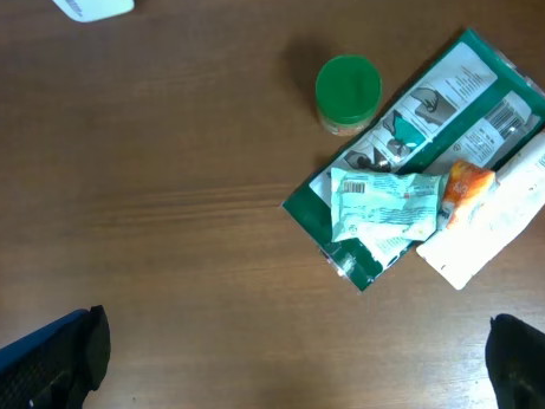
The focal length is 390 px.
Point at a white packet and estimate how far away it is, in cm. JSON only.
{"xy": [383, 203], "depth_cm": 41.6}
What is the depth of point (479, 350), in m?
0.432
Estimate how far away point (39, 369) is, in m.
0.074
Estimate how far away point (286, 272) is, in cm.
46.0
